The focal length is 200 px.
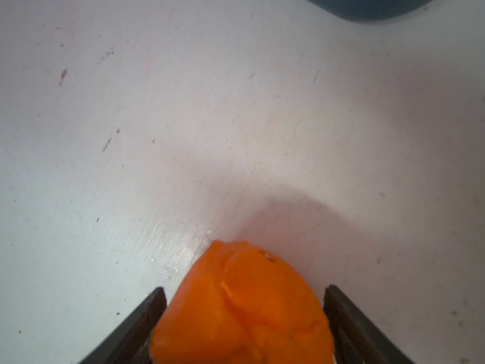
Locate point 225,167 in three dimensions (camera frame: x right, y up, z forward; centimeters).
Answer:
(-0.9, 0.8, 11.4)

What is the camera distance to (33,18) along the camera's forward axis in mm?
143

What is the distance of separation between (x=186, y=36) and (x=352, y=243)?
141 mm

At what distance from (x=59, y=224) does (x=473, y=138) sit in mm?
236

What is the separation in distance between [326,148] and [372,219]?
0.04 metres

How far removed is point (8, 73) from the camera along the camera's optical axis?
146 millimetres

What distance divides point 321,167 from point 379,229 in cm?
4.0

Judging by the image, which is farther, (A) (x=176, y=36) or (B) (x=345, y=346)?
(A) (x=176, y=36)

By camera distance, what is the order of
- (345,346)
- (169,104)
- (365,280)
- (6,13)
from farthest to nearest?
(6,13), (169,104), (365,280), (345,346)

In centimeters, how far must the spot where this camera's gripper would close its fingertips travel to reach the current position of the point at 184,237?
4.8

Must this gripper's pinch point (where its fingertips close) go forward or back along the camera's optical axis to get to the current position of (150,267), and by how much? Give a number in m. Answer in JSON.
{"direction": "forward", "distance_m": 0.028}

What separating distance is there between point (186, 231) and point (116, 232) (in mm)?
46

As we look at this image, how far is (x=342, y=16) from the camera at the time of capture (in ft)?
0.34

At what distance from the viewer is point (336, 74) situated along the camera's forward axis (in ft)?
0.34

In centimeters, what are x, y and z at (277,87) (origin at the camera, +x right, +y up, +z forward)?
(1.9, 4.7, 11.0)

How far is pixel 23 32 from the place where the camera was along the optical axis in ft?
0.47

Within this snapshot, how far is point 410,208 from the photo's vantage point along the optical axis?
0.320 ft

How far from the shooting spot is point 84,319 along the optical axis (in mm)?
132

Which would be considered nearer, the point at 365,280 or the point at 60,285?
the point at 365,280

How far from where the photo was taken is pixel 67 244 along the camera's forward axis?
0.13 metres

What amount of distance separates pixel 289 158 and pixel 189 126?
60 millimetres

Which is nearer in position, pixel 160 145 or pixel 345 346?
pixel 345 346

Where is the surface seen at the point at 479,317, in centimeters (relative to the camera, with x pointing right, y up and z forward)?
(10.9, -5.8, 9.2)

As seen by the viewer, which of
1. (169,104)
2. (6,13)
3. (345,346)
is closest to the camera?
(345,346)

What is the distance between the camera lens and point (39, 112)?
140mm

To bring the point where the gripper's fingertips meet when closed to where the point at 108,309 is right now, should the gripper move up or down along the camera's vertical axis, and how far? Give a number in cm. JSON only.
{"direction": "down", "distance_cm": 2.3}

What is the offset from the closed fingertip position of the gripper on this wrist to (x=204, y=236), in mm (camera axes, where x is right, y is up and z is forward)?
(-24, 22, 22)
